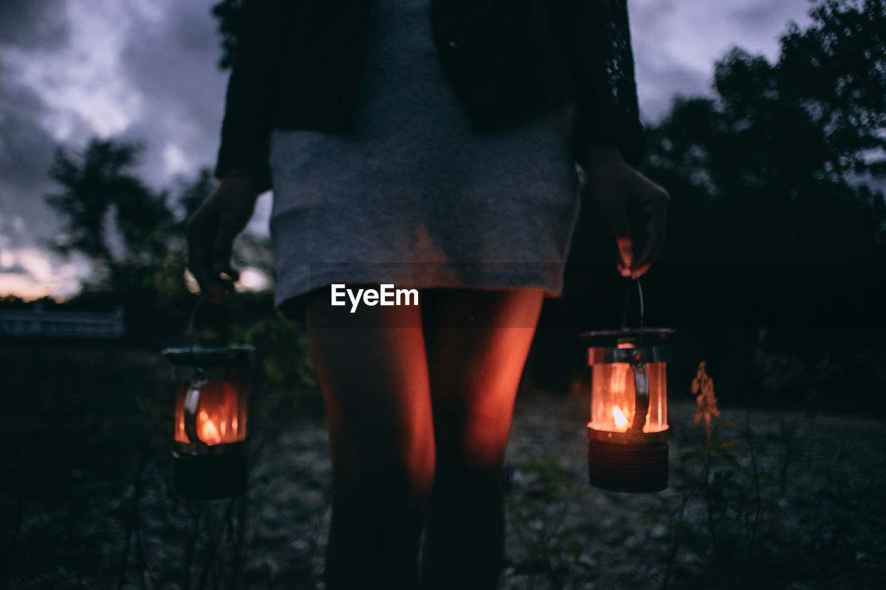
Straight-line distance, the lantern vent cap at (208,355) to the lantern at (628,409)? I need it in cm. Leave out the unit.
45.4

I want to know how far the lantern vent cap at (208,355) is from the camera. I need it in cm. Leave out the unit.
62.6

